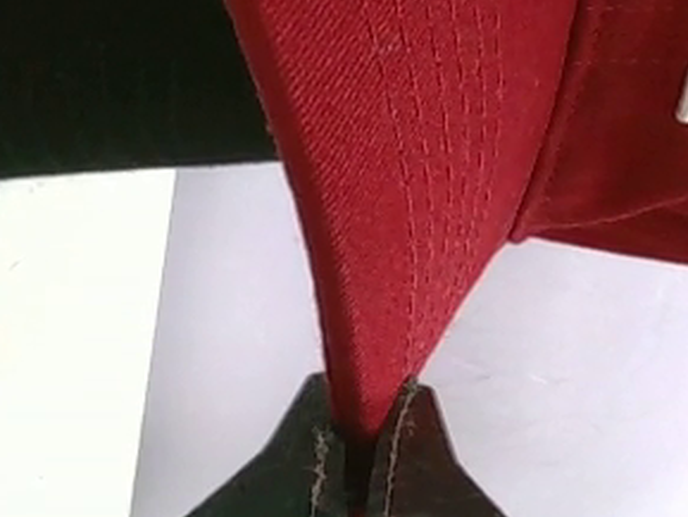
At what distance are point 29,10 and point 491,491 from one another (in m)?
0.61

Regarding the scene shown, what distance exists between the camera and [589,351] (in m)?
0.67

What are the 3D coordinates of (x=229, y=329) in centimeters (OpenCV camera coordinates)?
(-7.8, 5.0, 65.5)

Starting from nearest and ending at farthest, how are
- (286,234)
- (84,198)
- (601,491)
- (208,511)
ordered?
(208,511), (84,198), (286,234), (601,491)

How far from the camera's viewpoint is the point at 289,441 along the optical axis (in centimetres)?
11.1

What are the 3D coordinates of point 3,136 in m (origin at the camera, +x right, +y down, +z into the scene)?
(-0.055, -0.020, 0.158)

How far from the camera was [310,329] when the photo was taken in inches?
25.91

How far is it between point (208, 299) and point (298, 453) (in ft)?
1.80

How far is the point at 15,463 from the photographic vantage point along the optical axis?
31.1 cm

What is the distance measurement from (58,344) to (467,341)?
37.6 centimetres

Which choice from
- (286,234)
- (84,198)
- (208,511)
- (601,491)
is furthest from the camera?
(601,491)

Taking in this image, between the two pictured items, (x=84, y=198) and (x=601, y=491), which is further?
(x=601, y=491)

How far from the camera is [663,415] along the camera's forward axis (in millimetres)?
685

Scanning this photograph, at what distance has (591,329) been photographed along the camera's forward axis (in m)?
0.67

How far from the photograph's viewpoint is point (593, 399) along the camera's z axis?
679mm

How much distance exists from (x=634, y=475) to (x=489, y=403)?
0.431ft

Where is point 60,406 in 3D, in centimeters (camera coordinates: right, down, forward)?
(-10.8, 5.7, 36.5)

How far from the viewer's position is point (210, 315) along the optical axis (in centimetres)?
65.1

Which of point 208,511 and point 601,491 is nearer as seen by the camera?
point 208,511

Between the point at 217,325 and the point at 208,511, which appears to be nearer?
the point at 208,511

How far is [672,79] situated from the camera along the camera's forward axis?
156 mm

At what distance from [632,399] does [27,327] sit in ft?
1.64

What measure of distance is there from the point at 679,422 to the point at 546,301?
0.15m
